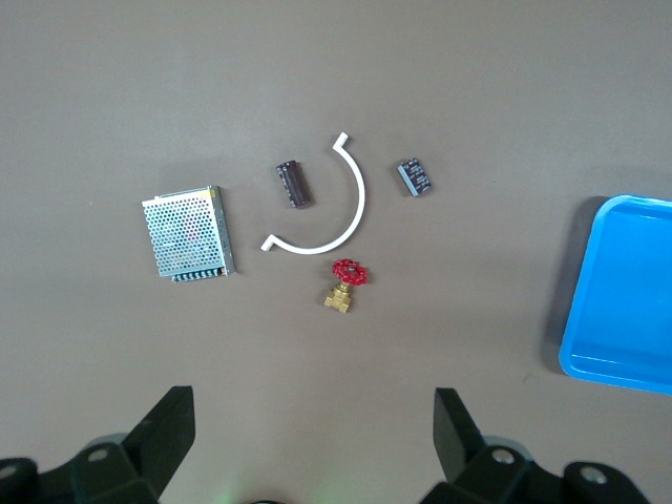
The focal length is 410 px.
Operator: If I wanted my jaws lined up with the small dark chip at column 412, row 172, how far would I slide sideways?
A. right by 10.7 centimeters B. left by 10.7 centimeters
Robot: A. right by 10.7 centimeters
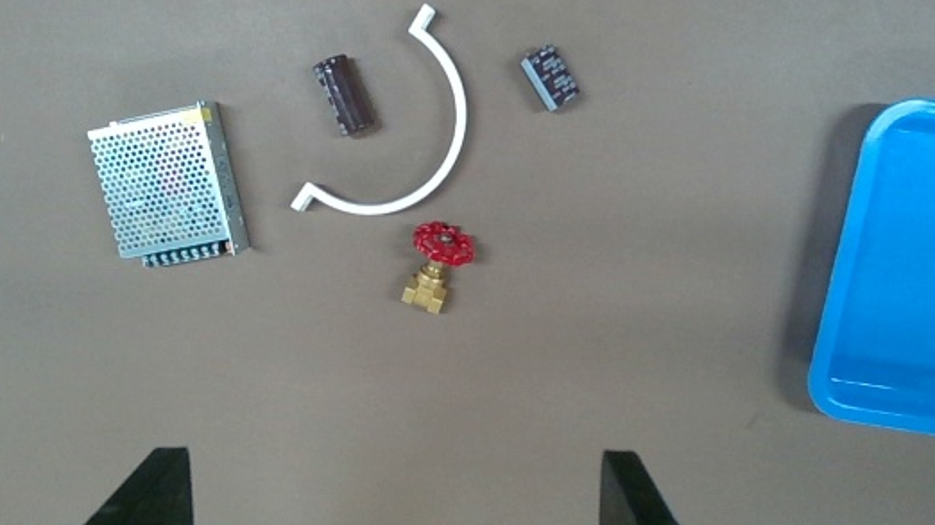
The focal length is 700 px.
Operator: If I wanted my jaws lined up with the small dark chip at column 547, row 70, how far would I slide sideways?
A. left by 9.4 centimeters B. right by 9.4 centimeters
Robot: B. right by 9.4 centimeters
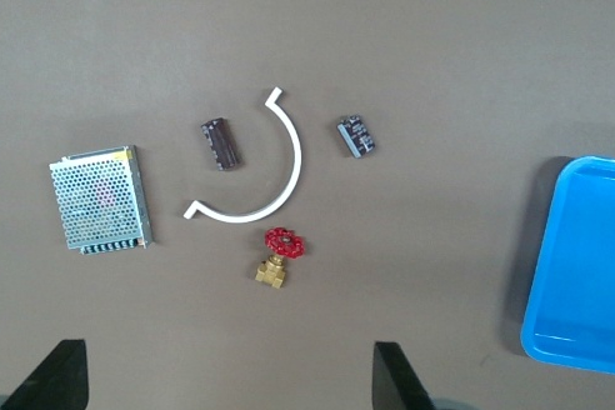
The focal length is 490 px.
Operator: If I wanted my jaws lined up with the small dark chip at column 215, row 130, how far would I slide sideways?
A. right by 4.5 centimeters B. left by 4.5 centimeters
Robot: B. left by 4.5 centimeters
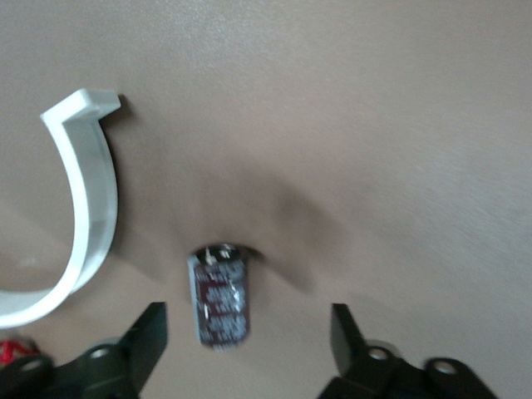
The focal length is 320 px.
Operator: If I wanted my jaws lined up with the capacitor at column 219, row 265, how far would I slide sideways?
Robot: Left by 1.3 centimeters
